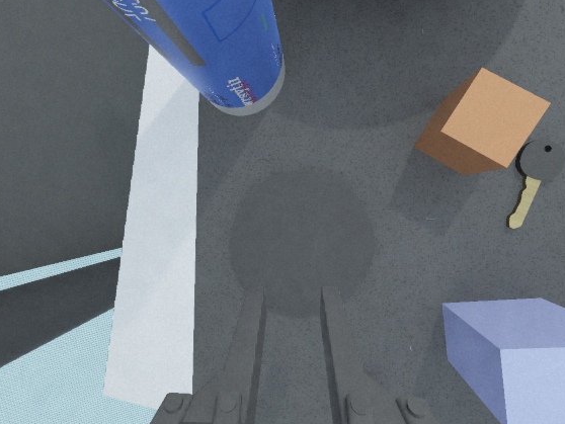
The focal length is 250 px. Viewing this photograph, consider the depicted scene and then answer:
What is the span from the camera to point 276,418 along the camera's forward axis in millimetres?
177

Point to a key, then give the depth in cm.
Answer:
[534, 173], 14.7 cm

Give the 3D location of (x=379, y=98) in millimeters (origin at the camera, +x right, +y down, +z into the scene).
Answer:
(62, -73, 160)

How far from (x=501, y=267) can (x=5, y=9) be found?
60.0 centimetres

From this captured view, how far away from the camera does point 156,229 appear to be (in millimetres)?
183

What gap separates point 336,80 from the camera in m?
0.162

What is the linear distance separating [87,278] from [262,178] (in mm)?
409

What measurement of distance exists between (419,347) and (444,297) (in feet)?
0.118

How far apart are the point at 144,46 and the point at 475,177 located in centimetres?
69.3

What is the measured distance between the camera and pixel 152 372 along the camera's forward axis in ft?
0.617

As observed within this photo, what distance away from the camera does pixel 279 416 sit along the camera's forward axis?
177 millimetres

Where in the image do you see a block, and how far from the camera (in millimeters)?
(532,363), 109 millimeters

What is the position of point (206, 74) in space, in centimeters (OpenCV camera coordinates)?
(-3.5, -6.3, 11.5)

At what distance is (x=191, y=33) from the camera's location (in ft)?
0.288

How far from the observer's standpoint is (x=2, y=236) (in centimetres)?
37.1

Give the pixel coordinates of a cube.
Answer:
(481, 123)

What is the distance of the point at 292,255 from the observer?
167 mm
